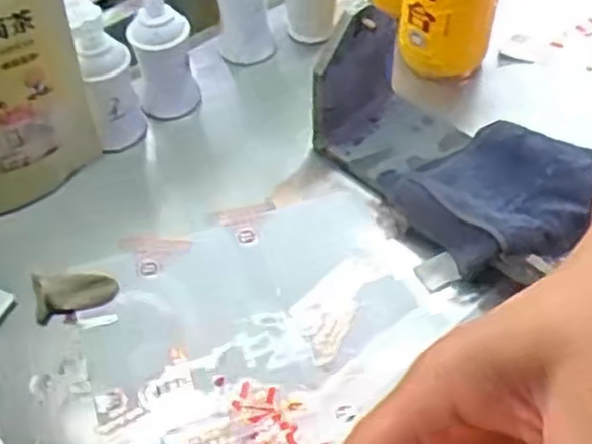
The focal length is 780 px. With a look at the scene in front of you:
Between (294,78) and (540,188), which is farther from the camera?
(294,78)

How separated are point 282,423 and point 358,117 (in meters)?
0.294

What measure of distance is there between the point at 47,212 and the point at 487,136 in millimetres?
382

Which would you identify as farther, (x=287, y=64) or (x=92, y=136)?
(x=287, y=64)

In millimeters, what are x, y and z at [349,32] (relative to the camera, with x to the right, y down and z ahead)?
(45, -156, 638)

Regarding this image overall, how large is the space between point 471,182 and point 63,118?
1.139 feet

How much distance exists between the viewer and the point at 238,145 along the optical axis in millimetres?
741

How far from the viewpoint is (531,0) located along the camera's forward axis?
82.9 centimetres

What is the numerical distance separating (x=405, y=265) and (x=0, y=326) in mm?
321

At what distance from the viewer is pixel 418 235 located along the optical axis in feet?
2.143

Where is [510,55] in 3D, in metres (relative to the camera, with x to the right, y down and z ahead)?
(0.218, -0.169, 0.792)

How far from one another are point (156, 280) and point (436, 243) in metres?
0.229

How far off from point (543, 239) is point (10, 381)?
1.353 ft

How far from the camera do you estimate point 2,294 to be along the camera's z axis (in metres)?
0.613

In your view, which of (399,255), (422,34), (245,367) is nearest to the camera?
(245,367)

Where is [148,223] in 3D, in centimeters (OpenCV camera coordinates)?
(-12.4, 0.1, 65.7)

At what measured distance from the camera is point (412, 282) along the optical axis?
630mm

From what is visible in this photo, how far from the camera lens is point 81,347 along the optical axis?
59.4cm

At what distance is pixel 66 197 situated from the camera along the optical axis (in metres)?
0.672

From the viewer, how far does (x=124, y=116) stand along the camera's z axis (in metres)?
0.702

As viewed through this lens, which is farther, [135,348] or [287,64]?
[287,64]

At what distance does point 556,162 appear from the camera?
0.647m

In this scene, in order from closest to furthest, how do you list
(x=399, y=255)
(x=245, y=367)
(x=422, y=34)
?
(x=245, y=367), (x=399, y=255), (x=422, y=34)
